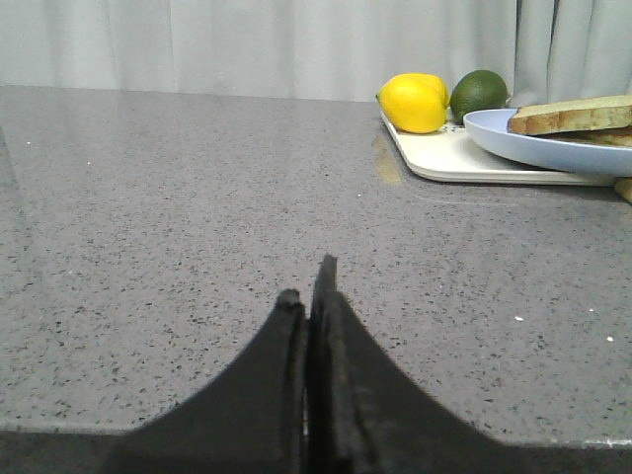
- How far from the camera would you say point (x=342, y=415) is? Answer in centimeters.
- 6.5 cm
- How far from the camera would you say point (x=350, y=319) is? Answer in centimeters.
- 9.2 cm
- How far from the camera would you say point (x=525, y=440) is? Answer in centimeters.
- 18.7 cm
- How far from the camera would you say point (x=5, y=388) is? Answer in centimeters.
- 20.2 cm
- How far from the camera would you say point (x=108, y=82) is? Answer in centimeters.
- 75.5 cm
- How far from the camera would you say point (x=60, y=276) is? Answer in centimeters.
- 28.1 cm
